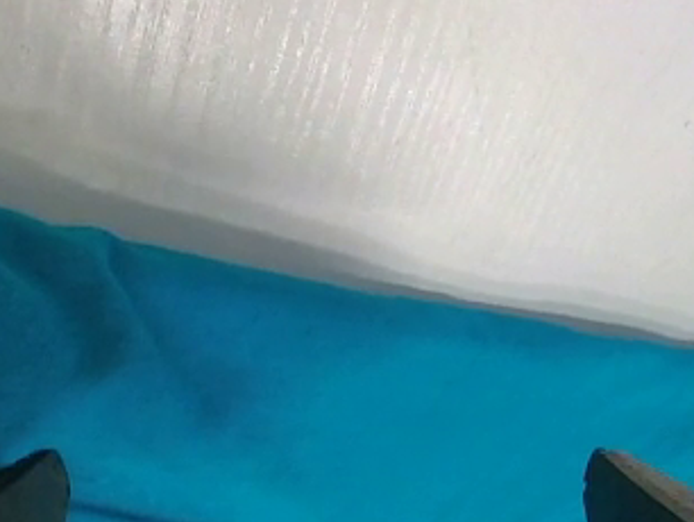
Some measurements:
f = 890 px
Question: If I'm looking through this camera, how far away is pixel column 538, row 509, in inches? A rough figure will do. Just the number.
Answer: 11

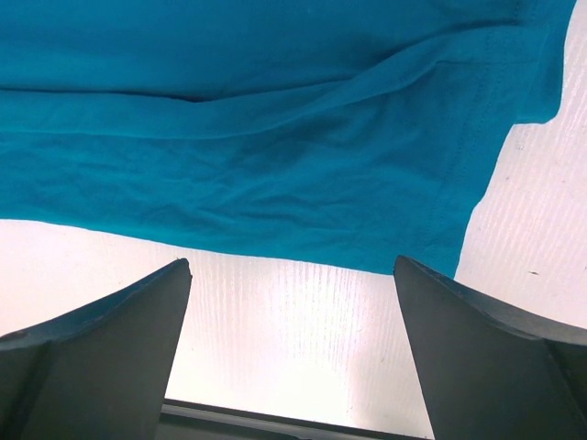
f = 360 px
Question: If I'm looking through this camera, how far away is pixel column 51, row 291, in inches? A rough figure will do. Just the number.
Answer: 11

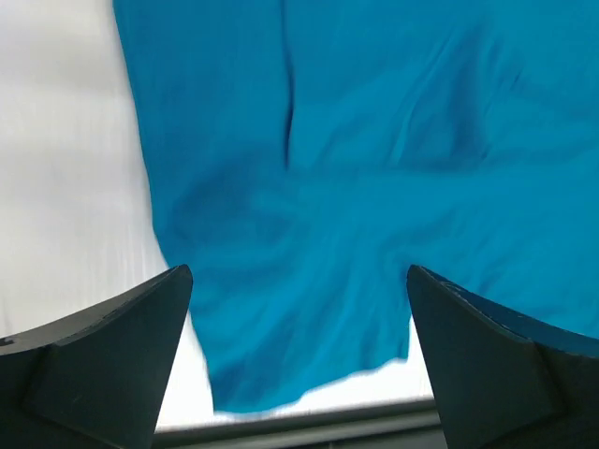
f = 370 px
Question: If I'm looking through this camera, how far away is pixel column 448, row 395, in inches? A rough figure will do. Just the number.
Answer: 4

